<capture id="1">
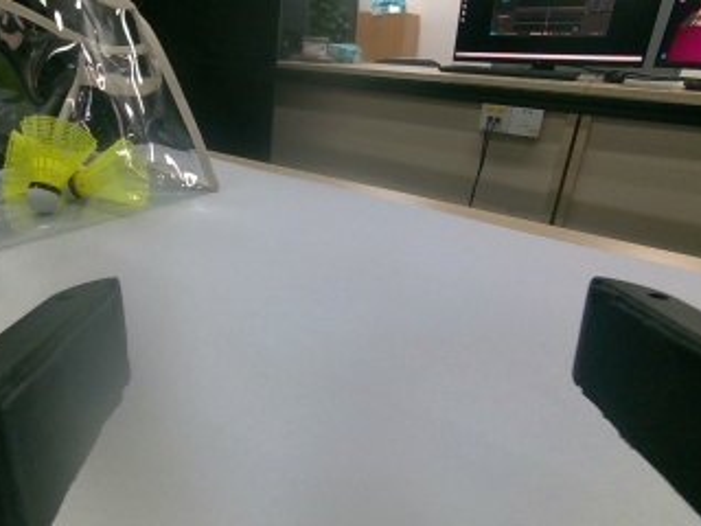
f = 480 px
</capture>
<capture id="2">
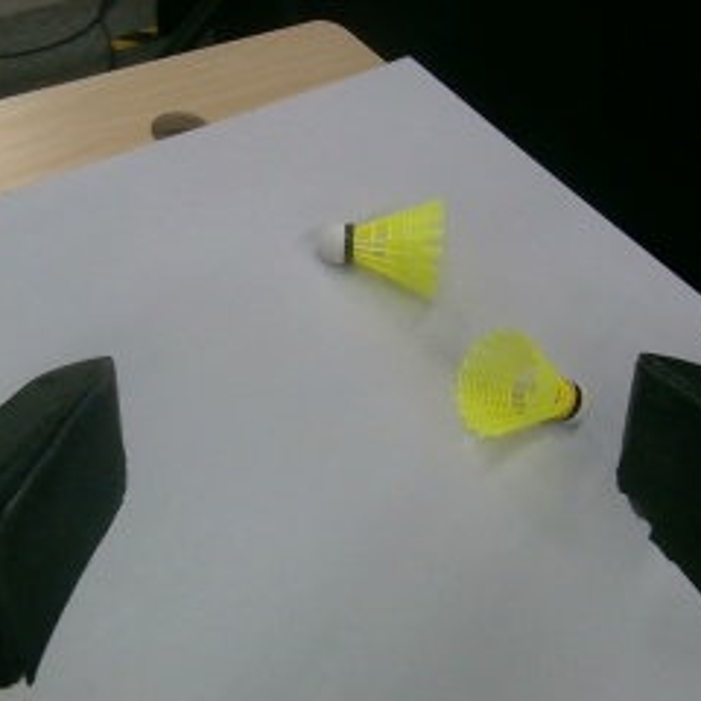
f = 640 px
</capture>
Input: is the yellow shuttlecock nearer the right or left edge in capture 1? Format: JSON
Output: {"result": "left"}
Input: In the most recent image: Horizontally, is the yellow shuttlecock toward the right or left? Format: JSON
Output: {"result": "right"}
